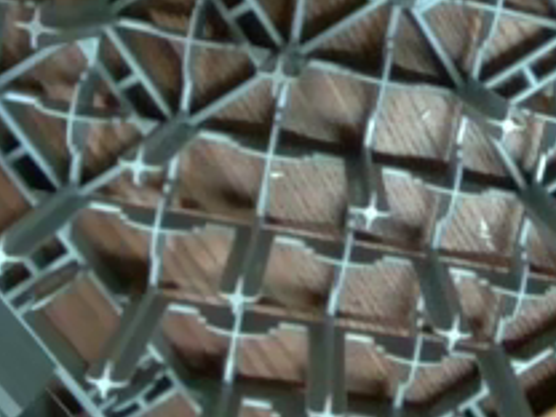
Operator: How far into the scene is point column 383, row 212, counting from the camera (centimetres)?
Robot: 34.2
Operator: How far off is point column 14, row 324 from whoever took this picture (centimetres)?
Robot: 37.9
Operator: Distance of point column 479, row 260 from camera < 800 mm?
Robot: Yes.
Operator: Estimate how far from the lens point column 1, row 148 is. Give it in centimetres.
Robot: 37.0
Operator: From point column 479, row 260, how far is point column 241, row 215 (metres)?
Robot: 0.104
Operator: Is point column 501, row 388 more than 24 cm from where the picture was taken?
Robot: Yes.
